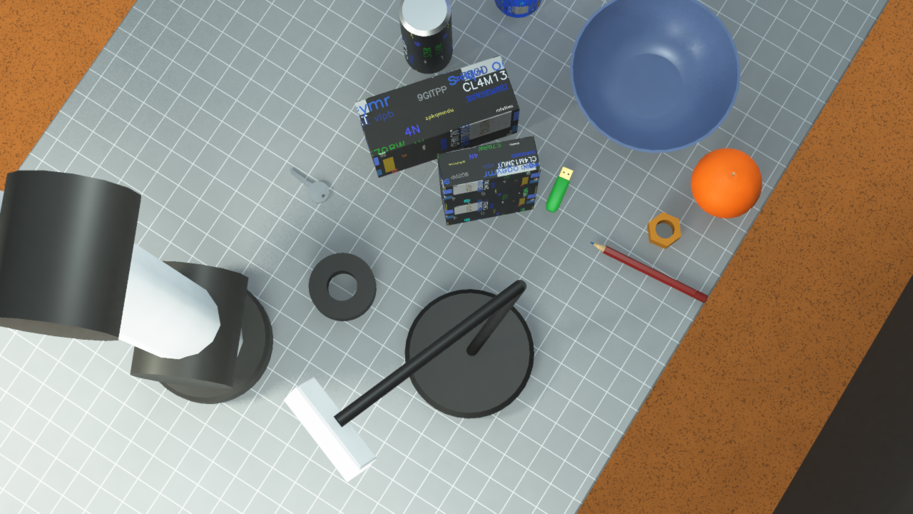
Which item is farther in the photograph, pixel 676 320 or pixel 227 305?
pixel 676 320

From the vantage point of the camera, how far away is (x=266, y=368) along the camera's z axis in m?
1.557

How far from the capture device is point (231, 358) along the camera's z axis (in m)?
1.426

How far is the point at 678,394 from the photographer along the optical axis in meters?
2.463

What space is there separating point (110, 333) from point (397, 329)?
1.716 feet

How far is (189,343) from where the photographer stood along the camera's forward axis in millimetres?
1354

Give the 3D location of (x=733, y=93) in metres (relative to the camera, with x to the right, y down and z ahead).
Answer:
(0.289, -0.171, 1.551)

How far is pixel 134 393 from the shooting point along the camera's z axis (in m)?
1.558

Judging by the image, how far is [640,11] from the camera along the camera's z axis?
1594 mm

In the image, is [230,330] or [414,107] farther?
[414,107]

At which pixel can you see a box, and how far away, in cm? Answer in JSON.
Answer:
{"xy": [488, 180], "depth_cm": 141.7}

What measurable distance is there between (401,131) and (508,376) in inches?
10.85

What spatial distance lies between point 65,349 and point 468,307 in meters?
0.427

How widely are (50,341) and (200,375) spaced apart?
25.8 centimetres

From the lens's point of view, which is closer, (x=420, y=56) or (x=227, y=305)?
(x=227, y=305)

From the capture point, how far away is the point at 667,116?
1.601 meters

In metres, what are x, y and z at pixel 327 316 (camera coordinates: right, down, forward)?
(-0.136, 0.063, 1.564)

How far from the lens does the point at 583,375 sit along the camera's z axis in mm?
1556
